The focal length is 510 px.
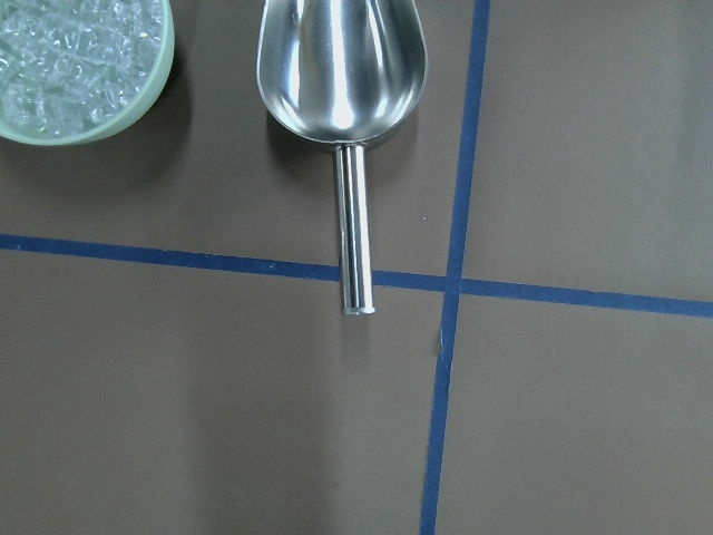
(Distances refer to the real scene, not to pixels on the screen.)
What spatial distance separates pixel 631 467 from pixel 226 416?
10.38 inches

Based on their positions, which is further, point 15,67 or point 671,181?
point 671,181

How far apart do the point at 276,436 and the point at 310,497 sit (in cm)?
4.6

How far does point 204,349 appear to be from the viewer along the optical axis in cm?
33.8

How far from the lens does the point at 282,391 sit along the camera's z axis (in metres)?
0.34

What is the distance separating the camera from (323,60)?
29.9 cm

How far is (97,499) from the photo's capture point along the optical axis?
34.3cm

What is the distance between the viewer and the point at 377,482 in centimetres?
33.6

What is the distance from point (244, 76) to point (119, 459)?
26.5 centimetres

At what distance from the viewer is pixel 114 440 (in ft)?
1.12

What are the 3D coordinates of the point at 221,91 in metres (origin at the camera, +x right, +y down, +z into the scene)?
(-0.088, -0.112, 0.332)

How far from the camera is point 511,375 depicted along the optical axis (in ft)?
1.09

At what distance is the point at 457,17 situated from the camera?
327mm

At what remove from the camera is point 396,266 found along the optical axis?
332mm

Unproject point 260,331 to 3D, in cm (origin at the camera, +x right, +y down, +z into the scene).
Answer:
(-6.4, 4.3, 33.6)

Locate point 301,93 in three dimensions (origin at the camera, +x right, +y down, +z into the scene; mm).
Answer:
(-33, -99, 296)

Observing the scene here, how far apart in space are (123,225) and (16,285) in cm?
8.3

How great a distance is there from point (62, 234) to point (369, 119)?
8.45 inches

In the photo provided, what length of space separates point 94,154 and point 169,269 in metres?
0.09
